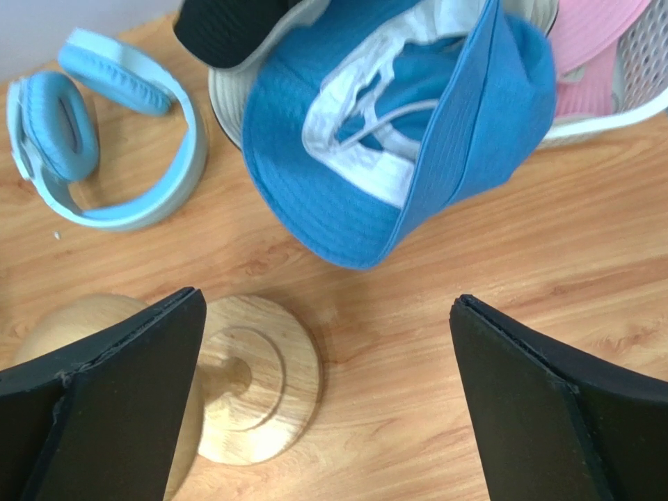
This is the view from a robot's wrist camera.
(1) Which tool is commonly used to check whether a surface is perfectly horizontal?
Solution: A spirit level
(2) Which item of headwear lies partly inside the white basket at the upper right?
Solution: The pink hat
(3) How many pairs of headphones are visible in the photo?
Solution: There is one pair of headphones visible.
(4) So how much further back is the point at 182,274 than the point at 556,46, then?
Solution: 0.094 m
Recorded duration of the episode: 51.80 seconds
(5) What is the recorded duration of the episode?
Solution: 51.80 seconds
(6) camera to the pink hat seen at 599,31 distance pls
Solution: 0.374 m
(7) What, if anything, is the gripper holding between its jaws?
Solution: The gripper is not holding anything between its jaws.
